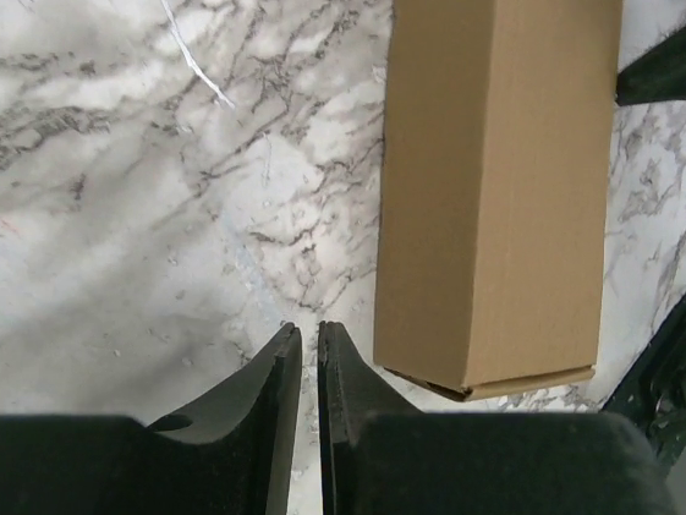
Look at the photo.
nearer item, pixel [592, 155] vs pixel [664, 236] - pixel [592, 155]
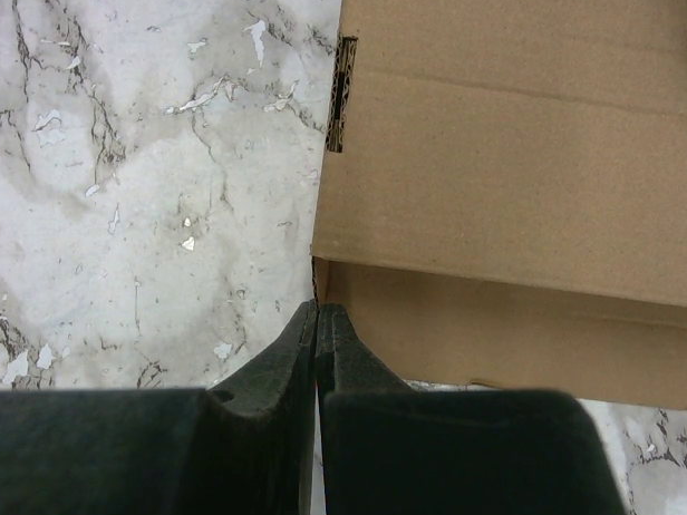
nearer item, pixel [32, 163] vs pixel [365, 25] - pixel [365, 25]
